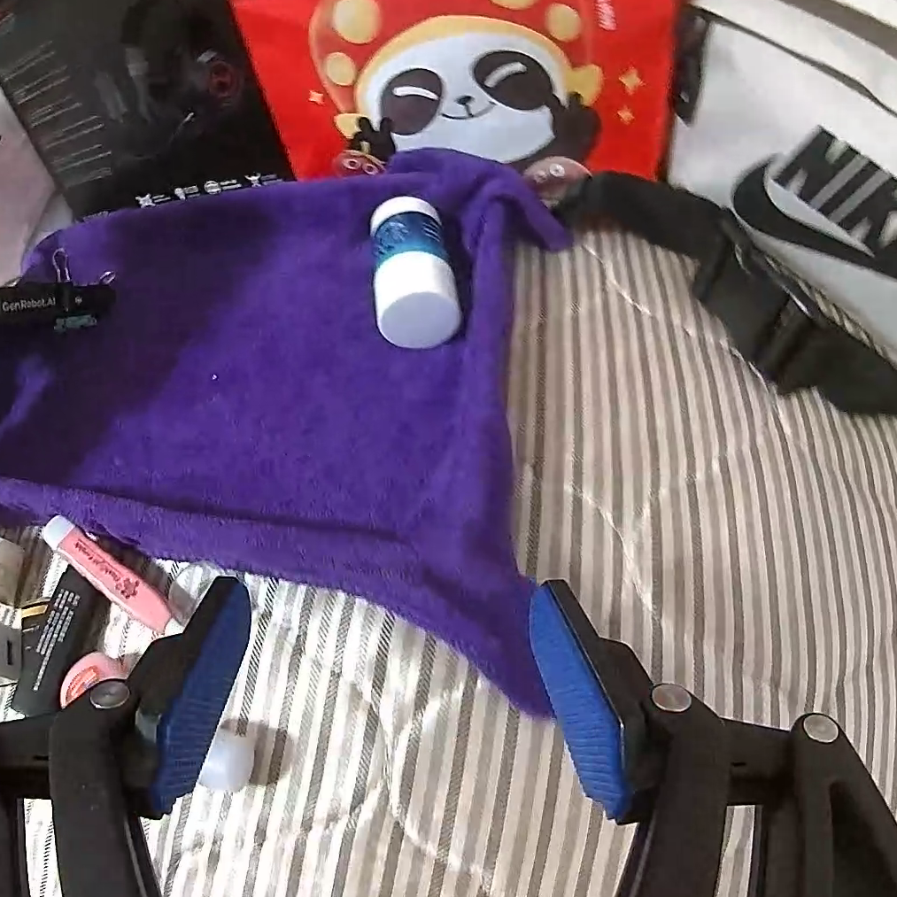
[request] Give your best guess for how wide the bottle at x=416, y=296 is. Report lengths in centimeters.
[reply] 3.4cm
[request] Depth estimate for the bottle at x=416, y=296, please. Report lengths in centimeters.
[reply] 21.7cm
